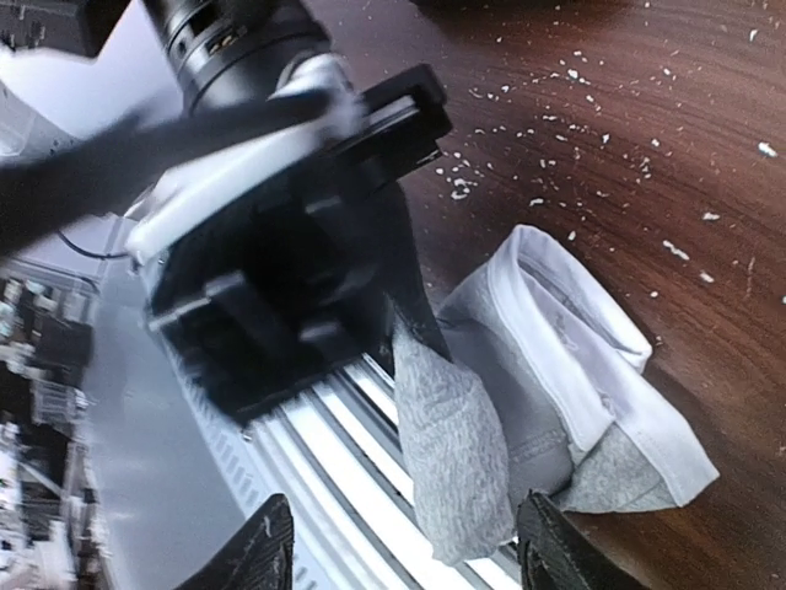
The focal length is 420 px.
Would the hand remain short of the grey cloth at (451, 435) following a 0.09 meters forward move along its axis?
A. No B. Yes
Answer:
A.
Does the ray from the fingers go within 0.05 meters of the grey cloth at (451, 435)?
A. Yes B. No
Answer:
A.
